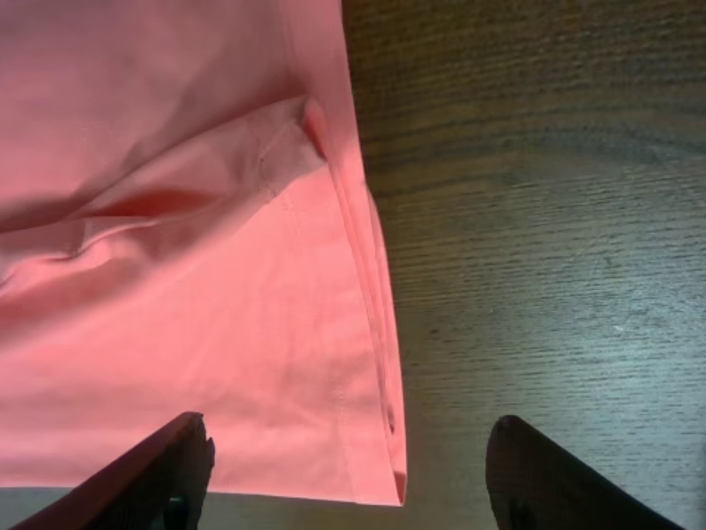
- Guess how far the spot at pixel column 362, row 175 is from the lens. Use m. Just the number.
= 0.163
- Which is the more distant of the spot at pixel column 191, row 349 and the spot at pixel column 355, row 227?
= spot at pixel column 191, row 349
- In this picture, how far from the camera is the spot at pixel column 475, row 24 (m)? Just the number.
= 0.141
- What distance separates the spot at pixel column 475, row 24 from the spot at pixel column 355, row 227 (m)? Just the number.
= 0.074
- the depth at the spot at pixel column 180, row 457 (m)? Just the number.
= 0.081
